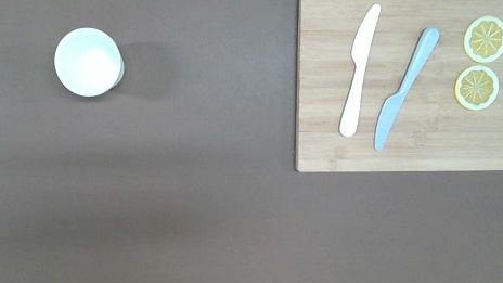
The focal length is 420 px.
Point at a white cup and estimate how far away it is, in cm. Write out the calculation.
Pixel: (90, 66)
Opposite edges: (72, 31), (103, 93)
Size in pixels = √((103 − 72)² + (93 − 31)²) = 69 px
Actual size ≈ 8.6 cm
Distance from the camera = focal length × actual size ÷ size in pixels = 420 × 8.6 ÷ 69 = 52.3 cm
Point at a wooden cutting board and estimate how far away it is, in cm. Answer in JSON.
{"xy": [437, 134], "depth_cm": 57.2}
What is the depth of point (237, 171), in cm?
58.7
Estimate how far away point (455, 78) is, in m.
0.560
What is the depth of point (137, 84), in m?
0.567
